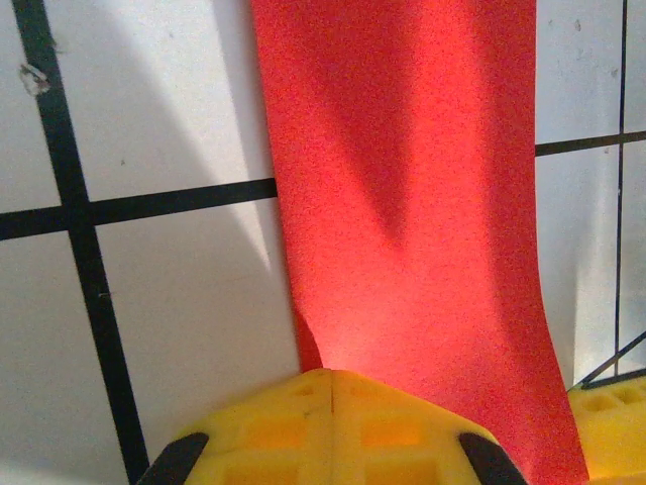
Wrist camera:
Pixel <87, 136> has a depth from the camera of sixty-four millimetres.
The camera is separated from pixel <287, 371> by eighty-nine millimetres.
The z-distance from the camera to pixel <262, 89> is seventy-nine millimetres.
Straight-line distance, pixel <487, 357> to pixel <250, 429>: eighty-eight millimetres.
The camera is separated from pixel <250, 429> by seventy-one millimetres.
